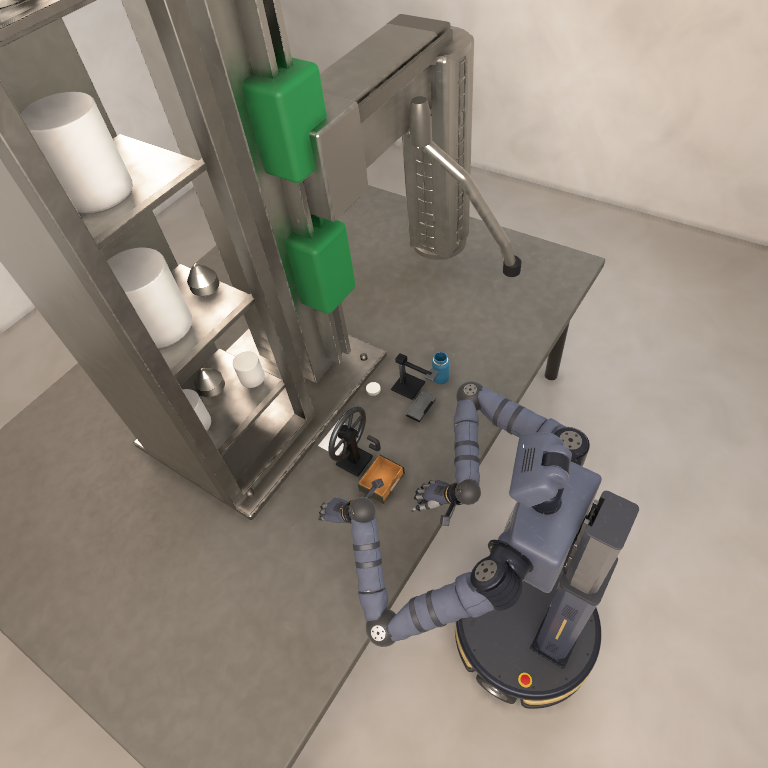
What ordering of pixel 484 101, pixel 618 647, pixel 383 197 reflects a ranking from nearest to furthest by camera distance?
1. pixel 618 647
2. pixel 383 197
3. pixel 484 101

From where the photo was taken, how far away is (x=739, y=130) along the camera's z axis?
3.331 m

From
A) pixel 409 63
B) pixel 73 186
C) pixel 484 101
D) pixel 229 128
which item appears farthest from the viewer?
pixel 484 101

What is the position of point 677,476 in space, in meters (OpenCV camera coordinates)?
(1.382, 0.436, 2.807)

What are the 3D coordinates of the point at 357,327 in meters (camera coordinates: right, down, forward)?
(-0.113, -0.240, 2.537)

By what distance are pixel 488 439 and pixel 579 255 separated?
107.8 cm

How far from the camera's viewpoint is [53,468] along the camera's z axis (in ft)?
7.320

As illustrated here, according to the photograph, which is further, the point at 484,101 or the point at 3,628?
the point at 484,101

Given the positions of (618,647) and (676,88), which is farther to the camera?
(676,88)

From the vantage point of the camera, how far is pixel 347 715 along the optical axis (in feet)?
7.601

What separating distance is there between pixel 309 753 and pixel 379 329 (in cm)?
166.7

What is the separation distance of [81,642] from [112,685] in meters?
0.181

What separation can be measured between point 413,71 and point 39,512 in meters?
1.951

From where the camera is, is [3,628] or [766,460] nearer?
[3,628]

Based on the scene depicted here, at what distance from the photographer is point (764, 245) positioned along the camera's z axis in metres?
3.704

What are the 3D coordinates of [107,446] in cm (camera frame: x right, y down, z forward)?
(-105.3, 23.8, 227.1)

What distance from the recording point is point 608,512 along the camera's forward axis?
142.0 cm

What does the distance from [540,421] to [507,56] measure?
3.007 meters

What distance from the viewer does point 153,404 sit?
1.646 m

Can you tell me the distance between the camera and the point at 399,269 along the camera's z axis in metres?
2.738

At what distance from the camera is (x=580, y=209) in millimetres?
4081

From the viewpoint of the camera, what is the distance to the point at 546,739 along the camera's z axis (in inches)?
86.98

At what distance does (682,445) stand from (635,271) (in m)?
1.254
